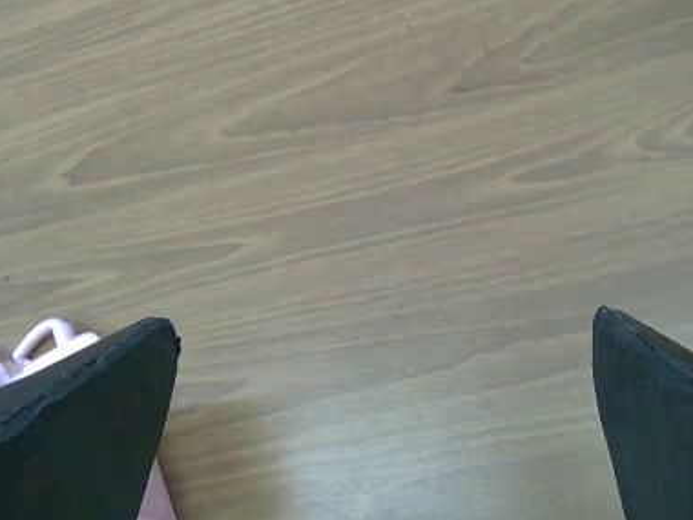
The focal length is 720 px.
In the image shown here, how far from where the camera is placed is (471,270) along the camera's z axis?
33.2cm

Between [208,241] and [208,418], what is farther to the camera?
[208,241]

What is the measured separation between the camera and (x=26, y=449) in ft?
0.321

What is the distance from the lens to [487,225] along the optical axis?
13.25 inches

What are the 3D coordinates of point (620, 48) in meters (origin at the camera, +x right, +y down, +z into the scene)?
(0.135, -0.104, 0.342)

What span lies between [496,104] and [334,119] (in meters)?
0.088

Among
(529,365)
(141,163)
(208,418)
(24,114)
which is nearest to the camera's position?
(529,365)

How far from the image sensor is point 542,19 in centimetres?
36.4

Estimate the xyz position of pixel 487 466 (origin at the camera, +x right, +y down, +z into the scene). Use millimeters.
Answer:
(59, 86, 300)

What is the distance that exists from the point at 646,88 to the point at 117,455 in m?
0.296

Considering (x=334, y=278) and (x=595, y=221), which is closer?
(x=595, y=221)

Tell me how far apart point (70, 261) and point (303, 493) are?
197mm

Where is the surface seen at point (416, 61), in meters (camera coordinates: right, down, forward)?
(0.038, -0.107, 0.383)

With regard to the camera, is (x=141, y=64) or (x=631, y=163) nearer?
(x=631, y=163)

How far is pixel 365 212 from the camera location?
0.363 metres

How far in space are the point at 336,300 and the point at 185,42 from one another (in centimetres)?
20.6

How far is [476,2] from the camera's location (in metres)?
0.382

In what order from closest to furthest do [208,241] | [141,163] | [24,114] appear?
1. [208,241]
2. [141,163]
3. [24,114]

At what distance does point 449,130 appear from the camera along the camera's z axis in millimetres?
362

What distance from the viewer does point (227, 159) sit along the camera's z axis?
1.336 feet

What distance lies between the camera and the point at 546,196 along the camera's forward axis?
1.086 feet

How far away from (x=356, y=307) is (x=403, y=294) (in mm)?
24

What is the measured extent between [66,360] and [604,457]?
0.229m
